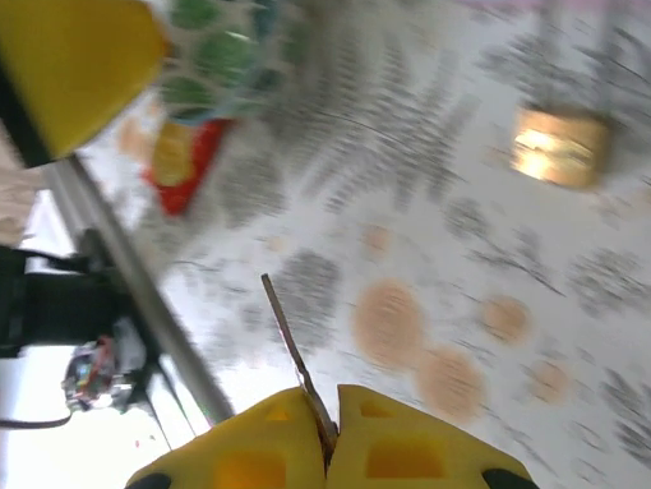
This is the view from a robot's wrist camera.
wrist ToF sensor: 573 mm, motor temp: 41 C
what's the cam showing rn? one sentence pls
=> Yellow gripper fingers hold a thin, dark strip over a plant-print tablecloth, with a gold padlock-like object, a red and yellow item, a green-spotted container and some black hardware around it.
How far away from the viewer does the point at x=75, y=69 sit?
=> 6.0 inches
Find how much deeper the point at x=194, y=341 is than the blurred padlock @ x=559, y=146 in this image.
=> 7.1 inches
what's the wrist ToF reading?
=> The wrist ToF sensor reads 573 mm.
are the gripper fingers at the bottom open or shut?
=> Shut on a thin strip
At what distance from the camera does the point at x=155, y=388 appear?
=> 15.0 inches
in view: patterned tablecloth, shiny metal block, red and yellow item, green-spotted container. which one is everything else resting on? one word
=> Tablecloth
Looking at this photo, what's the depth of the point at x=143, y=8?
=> 5.5 inches
